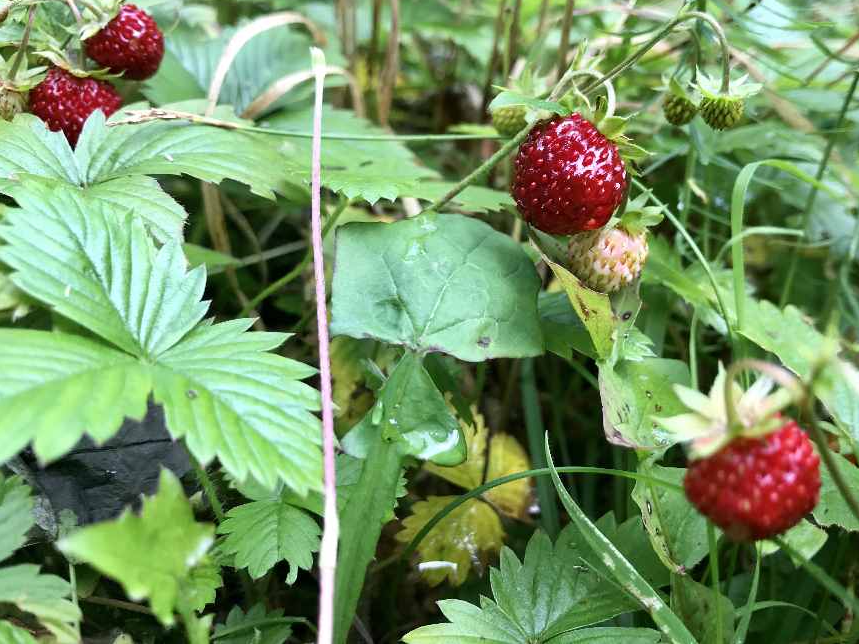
Q1. Which is closer to the camera if you compare the unripe white strawberry at (608, 257) and the ripe red wild strawberry at (757, 484)?
A1. the ripe red wild strawberry

Q2. Depth to the broad green leaf at (437, 288), please. (in mm)
A2. about 147mm

Q3. What depth would a depth sensor at the camera report for pixel (82, 230), in mm?
A3. about 134mm

Q4. Looking at this photo, what's the depth of the strawberry calyx at (727, 413), in mm?
A4. about 112mm

